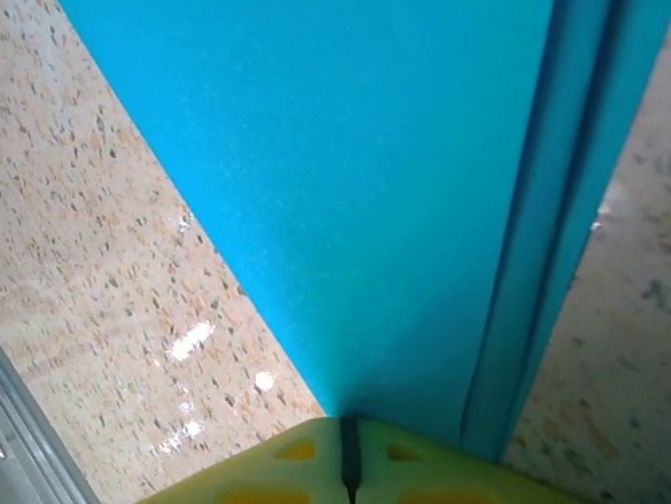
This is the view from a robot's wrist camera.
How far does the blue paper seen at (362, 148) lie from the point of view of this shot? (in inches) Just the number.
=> 2.7
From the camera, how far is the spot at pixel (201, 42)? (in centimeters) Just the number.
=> 8.2
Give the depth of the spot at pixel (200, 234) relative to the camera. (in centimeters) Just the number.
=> 11.0
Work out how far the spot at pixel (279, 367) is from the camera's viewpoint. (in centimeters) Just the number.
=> 10.7
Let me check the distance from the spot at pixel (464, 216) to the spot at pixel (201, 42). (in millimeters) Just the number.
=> 43
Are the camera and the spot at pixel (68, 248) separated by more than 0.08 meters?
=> yes
